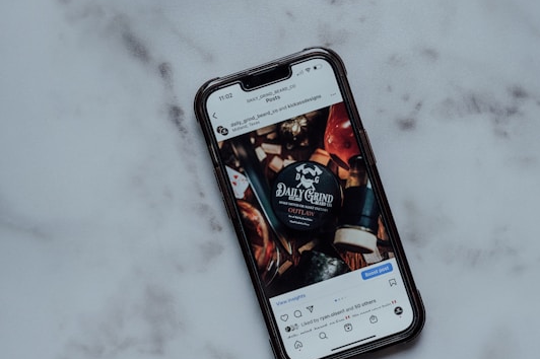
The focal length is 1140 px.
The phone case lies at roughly 56.0 centimetres from the camera.
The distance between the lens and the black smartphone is 55.7 centimetres.
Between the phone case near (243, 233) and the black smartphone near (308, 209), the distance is 3.4 centimetres.
